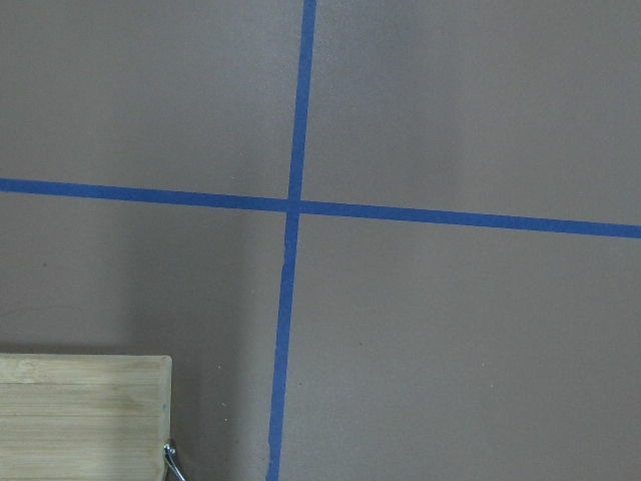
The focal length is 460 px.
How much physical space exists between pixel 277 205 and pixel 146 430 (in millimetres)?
195

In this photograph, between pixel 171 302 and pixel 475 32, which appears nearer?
pixel 171 302

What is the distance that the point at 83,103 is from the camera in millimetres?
368

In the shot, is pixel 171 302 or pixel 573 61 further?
pixel 573 61

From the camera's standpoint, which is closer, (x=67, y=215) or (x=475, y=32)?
(x=67, y=215)

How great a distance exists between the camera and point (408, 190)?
1.237 ft

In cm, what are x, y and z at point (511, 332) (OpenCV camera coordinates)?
(15.5, 7.6, 37.4)

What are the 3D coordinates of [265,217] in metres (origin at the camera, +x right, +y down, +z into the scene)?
(-0.044, -0.017, 0.370)

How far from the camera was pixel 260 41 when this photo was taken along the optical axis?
37.8 cm

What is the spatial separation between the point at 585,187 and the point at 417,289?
0.17 m

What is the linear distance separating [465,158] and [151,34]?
0.28m

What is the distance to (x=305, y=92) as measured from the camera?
37.8 cm

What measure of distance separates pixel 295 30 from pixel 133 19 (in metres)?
0.13

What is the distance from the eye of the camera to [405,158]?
37.9cm

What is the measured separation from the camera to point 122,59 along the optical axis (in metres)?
0.37

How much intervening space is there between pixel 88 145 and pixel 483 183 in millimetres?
320

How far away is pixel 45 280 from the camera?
1.177 ft

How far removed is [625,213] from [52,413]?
1.565 feet

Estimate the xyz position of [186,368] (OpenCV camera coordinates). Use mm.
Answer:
(-104, 101, 360)

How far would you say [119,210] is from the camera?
36.5 cm

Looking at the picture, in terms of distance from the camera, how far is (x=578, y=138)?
1.268ft
